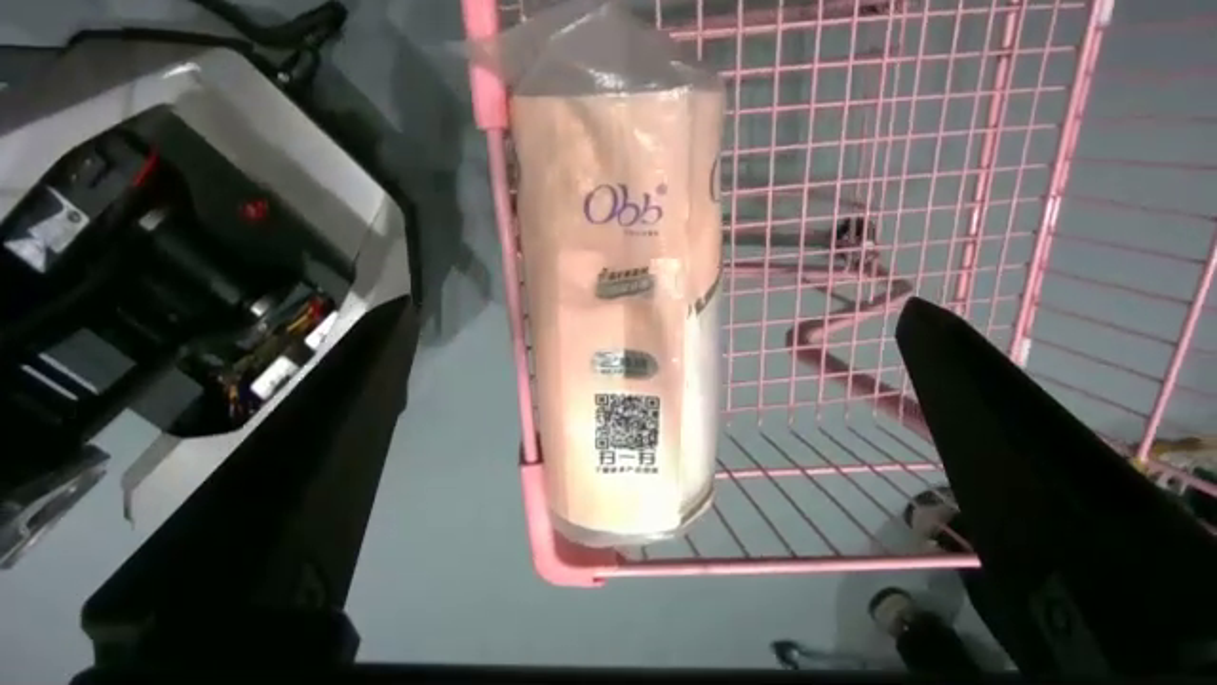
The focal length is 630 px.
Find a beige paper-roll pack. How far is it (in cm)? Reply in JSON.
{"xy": [615, 151], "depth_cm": 21.1}
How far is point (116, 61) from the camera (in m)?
0.608
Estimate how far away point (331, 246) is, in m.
0.702
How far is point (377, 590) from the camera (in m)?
1.201
